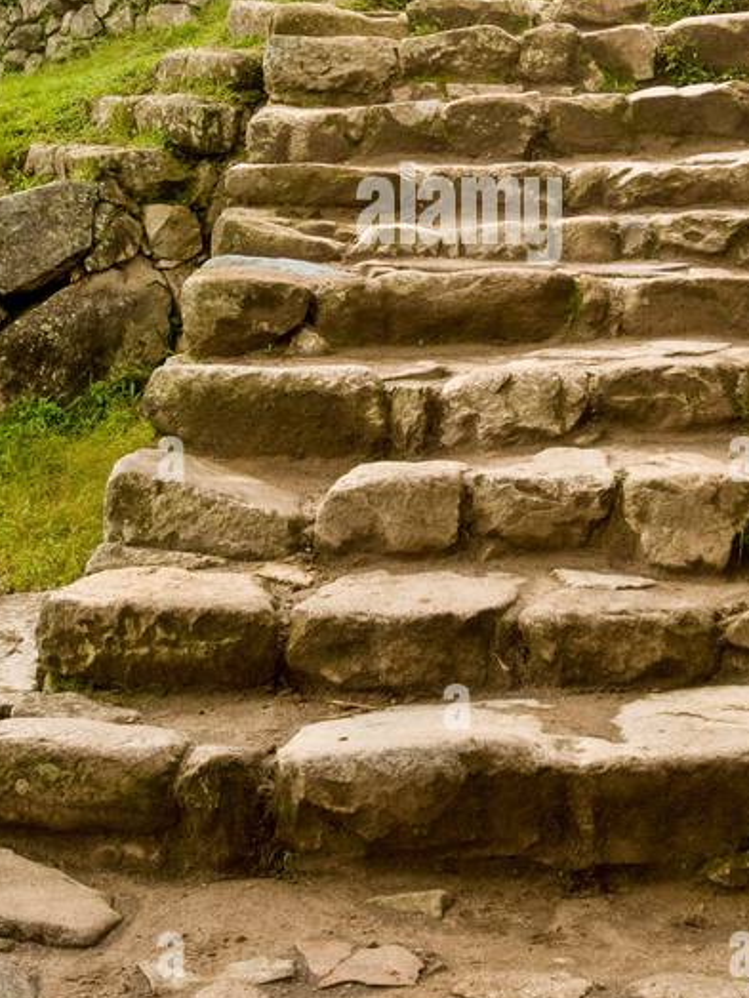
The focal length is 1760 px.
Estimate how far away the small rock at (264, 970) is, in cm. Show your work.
Edge pixels: (222, 971), (298, 969)
Real size ≈ 13.6 cm
Size in pixels = √((298 − 222)² + (971 − 969)²) = 76 px
Depth = focal length × real size ÷ size in pixels = 1760 × 13.6 ÷ 76 = 314.9 cm
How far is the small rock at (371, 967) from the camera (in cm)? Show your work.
Edge pixels: (324, 970), (424, 970)
Real size ≈ 17.9 cm
Size in pixels = 424 − 324 = 100 px
Depth = focal length × real size ÷ size in pixels = 1760 × 17.9 ÷ 100 = 315.0 cm
